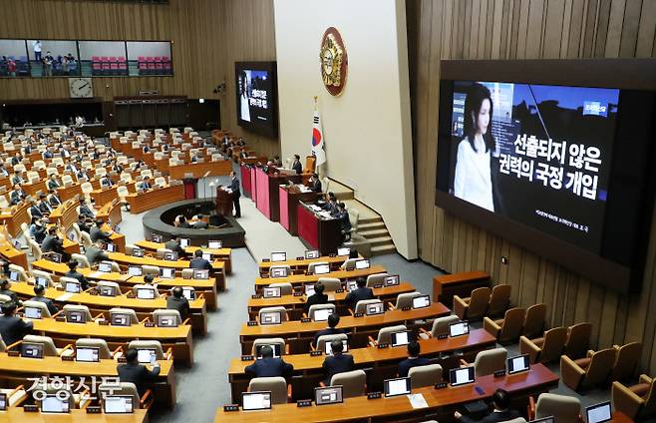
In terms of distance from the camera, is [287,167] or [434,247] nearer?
[434,247]

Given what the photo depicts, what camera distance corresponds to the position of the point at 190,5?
29.7m

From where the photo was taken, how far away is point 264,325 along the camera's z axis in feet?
26.0

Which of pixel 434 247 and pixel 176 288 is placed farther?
pixel 434 247

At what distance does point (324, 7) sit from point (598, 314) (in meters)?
11.2

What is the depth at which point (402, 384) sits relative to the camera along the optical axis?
5.90m

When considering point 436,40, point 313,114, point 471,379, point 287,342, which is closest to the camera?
point 471,379

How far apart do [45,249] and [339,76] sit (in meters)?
8.45

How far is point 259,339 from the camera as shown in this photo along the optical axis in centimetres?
708

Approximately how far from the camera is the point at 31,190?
57.4 ft

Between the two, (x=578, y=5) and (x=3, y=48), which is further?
(x=3, y=48)

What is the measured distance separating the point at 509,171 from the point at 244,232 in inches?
282

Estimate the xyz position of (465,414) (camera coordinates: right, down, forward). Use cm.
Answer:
(138, 204, 557)

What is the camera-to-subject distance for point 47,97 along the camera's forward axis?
27875 mm

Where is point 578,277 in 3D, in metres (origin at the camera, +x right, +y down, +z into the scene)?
(3.75, 0.99, 8.29)

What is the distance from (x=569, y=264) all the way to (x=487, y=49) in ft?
13.8

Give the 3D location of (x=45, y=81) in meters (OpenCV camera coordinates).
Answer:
(-14.18, -6.53, 27.77)

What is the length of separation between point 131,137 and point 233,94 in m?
5.39

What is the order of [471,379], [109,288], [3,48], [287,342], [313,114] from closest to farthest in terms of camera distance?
1. [471,379]
2. [287,342]
3. [109,288]
4. [313,114]
5. [3,48]

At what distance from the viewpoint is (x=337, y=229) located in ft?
40.8

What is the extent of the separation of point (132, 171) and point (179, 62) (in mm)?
11939

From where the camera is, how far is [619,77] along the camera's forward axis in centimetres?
705

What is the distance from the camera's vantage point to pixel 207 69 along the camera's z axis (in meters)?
30.1
